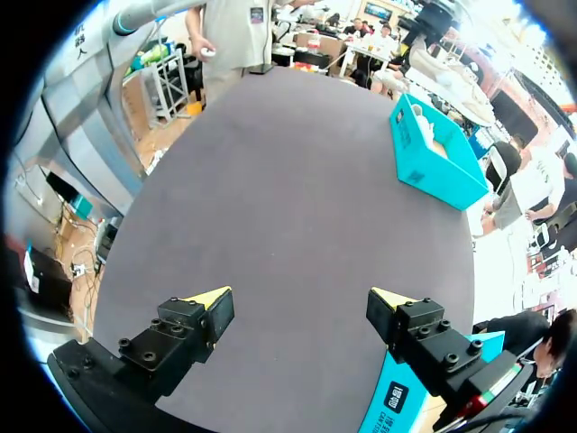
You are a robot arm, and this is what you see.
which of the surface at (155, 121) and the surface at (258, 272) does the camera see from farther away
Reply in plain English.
Farther: the surface at (155, 121)

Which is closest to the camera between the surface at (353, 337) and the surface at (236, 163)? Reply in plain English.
Looks like the surface at (353, 337).

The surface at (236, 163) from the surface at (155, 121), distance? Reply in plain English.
Around 196.3 centimetres, point to point.

